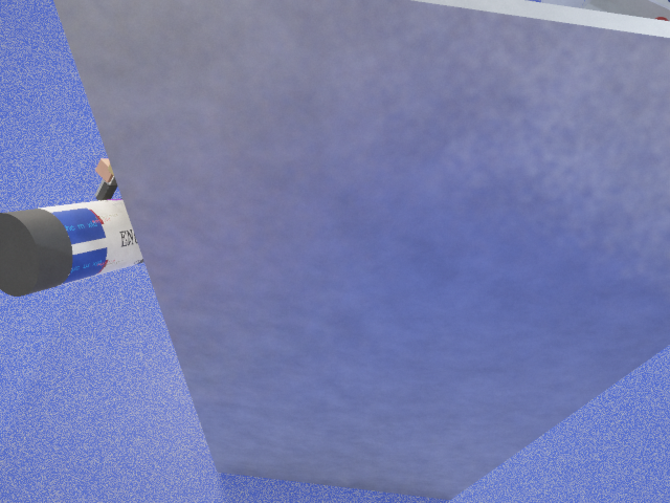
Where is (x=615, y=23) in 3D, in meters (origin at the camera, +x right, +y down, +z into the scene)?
(0.179, -0.145, 0.340)

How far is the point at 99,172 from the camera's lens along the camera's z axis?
2.199ft

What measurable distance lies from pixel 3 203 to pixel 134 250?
1529 mm

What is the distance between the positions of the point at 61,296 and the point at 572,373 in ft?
5.002

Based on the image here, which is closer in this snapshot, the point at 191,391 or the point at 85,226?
the point at 85,226

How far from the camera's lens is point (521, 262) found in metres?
0.543

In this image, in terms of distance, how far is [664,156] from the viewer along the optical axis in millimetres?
414

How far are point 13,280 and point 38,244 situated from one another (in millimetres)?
57

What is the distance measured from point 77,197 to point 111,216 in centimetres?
145.6

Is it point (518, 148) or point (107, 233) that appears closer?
point (518, 148)

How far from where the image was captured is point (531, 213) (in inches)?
18.94

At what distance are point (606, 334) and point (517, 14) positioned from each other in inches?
17.85

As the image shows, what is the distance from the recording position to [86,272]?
0.601 meters

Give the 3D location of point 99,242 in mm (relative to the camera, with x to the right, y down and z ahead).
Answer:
(-265, -10, 601)

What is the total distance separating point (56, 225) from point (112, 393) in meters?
1.115

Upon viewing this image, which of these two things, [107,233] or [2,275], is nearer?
[2,275]

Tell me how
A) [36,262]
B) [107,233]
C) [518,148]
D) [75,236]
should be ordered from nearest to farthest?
[518,148] → [36,262] → [75,236] → [107,233]

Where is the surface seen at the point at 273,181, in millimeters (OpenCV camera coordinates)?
(-55, -63, 478)

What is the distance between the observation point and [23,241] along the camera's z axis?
0.536 metres

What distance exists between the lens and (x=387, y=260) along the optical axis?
561 millimetres

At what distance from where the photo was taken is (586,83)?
0.368 meters

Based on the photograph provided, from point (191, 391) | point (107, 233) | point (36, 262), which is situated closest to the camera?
point (36, 262)

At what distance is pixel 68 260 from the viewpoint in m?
0.565
